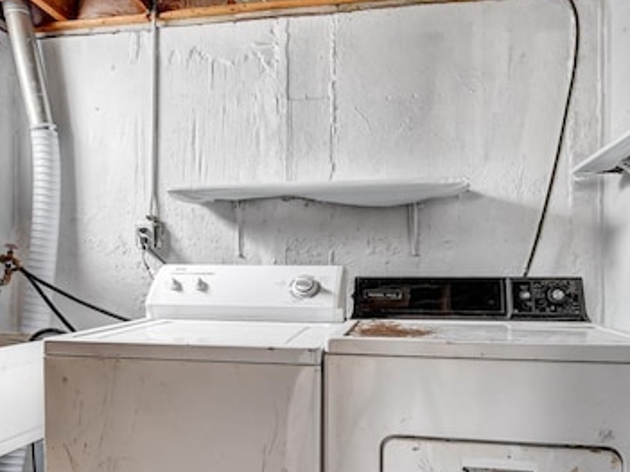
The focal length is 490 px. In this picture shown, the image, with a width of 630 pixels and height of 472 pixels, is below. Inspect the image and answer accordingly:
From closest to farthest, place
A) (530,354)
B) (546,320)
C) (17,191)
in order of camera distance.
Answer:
(530,354) < (546,320) < (17,191)

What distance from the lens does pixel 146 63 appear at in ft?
8.32

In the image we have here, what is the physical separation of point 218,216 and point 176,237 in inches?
9.3

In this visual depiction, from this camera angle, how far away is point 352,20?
7.84 feet

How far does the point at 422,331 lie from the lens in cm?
143

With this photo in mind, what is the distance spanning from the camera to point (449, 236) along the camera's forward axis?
2.23 m

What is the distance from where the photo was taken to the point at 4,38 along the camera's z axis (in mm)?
2576

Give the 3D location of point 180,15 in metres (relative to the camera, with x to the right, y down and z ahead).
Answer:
(-0.66, -1.07, 2.49)

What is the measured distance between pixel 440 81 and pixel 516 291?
105 centimetres

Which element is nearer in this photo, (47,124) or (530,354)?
(530,354)

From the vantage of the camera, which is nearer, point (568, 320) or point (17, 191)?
point (568, 320)

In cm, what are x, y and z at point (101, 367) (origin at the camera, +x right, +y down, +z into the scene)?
(-57, 35, 127)

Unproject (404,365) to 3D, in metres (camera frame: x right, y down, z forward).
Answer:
(0.22, 0.32, 1.18)

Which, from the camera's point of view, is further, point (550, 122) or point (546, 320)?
point (550, 122)

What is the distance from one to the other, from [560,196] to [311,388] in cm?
157

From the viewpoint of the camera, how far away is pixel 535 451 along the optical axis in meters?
1.11

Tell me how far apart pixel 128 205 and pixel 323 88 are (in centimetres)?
113

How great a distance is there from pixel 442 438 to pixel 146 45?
7.60 ft

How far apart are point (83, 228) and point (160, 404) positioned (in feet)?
5.09

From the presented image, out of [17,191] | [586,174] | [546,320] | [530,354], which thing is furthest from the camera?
[17,191]

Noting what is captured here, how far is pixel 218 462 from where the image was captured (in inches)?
47.9

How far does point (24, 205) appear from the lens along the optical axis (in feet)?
8.46

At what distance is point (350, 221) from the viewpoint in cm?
231
